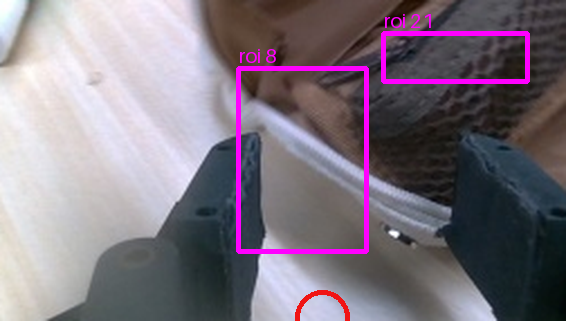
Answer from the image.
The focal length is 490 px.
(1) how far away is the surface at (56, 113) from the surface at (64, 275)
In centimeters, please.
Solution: 6.0 centimetres
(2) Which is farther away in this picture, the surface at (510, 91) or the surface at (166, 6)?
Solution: The surface at (166, 6)
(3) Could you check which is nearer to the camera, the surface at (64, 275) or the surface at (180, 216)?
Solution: The surface at (180, 216)
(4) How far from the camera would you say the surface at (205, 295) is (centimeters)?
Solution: 7.7 centimetres
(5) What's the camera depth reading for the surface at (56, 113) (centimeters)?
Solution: 17.1 centimetres
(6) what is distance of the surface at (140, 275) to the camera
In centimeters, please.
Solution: 6.7 centimetres
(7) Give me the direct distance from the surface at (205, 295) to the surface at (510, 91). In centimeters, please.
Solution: 10.1 centimetres
